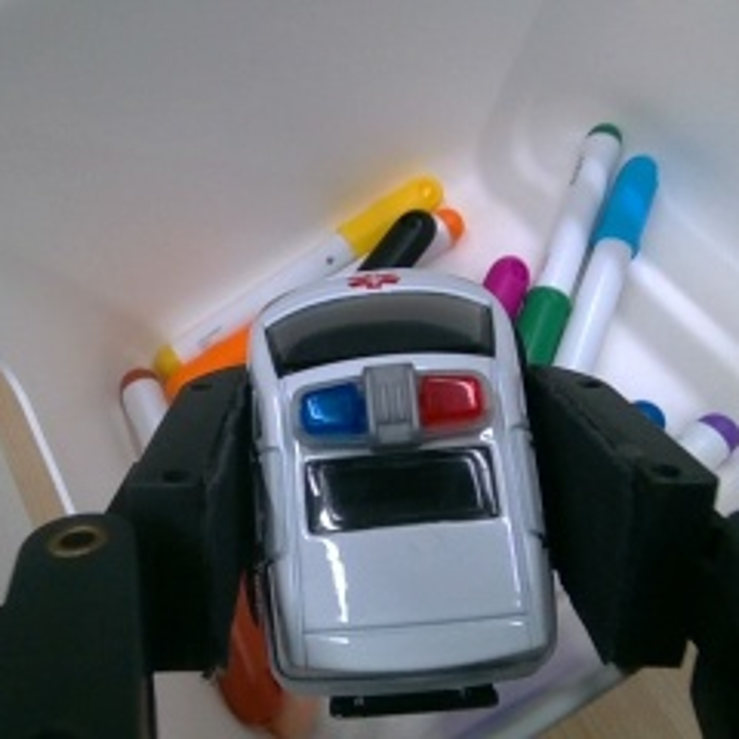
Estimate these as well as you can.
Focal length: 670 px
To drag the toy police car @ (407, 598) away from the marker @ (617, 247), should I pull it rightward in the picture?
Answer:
No
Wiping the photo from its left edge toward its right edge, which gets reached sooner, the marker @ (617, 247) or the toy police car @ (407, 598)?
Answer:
The toy police car
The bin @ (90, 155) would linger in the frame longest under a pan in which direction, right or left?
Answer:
Left
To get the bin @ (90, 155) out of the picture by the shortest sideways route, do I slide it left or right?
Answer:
Left
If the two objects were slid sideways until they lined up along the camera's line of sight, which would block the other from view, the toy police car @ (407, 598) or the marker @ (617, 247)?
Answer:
The toy police car
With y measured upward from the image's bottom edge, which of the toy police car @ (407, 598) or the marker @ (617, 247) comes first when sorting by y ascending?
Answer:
The toy police car
